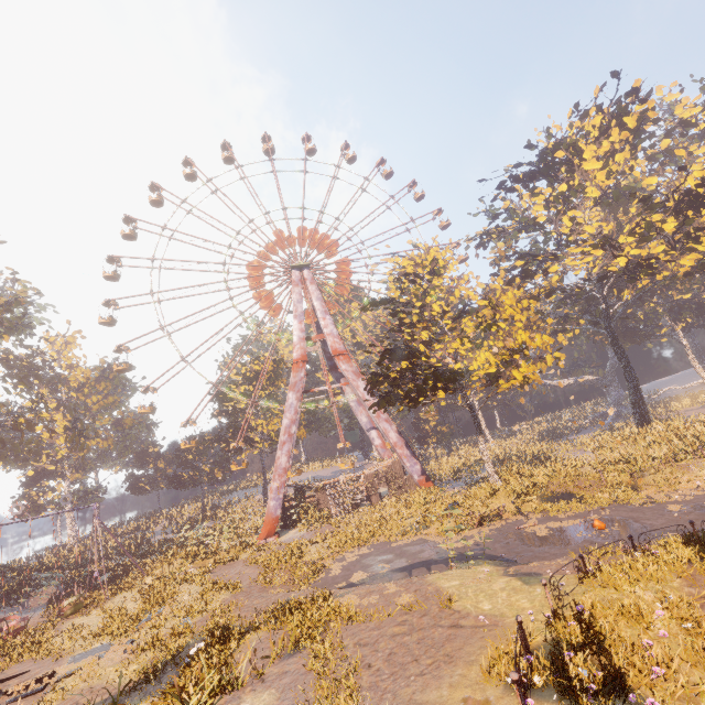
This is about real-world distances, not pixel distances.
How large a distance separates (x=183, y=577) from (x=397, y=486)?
20.3 metres

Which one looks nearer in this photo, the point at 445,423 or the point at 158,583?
the point at 158,583

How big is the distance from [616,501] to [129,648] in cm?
2426

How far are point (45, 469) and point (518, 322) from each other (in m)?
68.3

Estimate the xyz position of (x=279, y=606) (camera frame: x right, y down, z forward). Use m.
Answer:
(-2.88, 9.97, 13.84)

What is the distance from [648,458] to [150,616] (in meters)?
29.2

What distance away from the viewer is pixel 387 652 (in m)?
9.53

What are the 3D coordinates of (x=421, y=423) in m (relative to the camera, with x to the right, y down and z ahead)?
(11.07, 11.43, 56.69)

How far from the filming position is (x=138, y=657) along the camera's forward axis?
41.8ft

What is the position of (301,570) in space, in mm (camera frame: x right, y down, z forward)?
(-2815, 11958, 19375)

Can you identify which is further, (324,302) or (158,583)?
(324,302)

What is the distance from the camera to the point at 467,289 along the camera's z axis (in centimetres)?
2716

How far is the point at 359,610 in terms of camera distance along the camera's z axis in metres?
12.4

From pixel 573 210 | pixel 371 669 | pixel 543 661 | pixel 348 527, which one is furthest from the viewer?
pixel 573 210

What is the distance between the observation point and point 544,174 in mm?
32344

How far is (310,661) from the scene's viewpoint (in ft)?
31.6

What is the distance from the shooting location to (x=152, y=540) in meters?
43.3

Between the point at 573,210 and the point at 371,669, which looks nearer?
the point at 371,669

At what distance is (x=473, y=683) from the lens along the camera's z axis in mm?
7672

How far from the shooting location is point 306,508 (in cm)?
3347

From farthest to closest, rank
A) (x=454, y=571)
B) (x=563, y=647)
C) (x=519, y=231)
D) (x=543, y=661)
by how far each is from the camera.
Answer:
(x=519, y=231) → (x=454, y=571) → (x=563, y=647) → (x=543, y=661)

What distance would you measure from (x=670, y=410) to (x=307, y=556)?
56.7m

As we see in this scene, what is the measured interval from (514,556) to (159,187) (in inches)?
2047
